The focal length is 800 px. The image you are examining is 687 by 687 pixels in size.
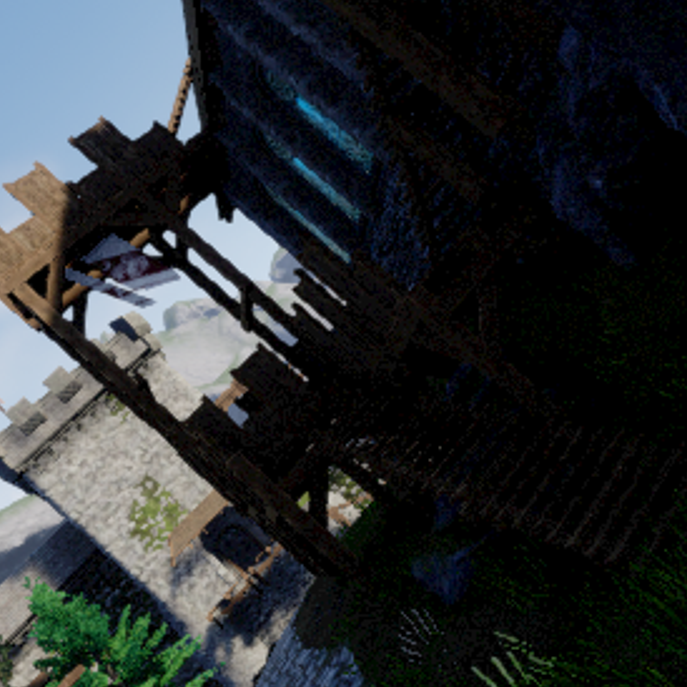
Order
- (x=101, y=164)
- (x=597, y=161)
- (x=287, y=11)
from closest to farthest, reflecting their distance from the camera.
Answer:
(x=597, y=161) → (x=287, y=11) → (x=101, y=164)

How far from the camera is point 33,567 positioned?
2217 inches

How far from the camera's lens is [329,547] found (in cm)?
1700

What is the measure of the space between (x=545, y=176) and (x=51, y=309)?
1500cm

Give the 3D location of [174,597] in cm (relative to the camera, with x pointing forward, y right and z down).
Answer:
(5380, -904, 1412)

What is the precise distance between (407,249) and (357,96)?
4.42 metres

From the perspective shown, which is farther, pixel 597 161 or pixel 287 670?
pixel 287 670

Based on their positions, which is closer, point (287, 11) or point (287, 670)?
point (287, 11)

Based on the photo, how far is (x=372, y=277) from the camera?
13153mm

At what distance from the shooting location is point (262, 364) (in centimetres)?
2275

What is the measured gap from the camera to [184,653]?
36.8 m

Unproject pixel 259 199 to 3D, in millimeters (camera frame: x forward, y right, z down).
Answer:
(27231, -2608, -4922)

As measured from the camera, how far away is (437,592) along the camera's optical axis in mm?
14321

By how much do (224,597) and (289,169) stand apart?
117ft

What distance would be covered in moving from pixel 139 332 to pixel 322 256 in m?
44.9

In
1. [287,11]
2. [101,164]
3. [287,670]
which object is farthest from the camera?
[101,164]

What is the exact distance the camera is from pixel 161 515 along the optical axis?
5506 cm

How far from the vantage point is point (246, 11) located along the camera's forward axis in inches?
727

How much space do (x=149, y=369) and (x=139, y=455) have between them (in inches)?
210

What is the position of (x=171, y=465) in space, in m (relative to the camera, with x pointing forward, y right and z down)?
(55.91, -9.96, 6.88)

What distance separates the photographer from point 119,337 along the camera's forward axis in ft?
188

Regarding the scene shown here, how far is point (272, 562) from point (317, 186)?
120 feet

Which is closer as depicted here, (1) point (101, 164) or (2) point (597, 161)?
(2) point (597, 161)
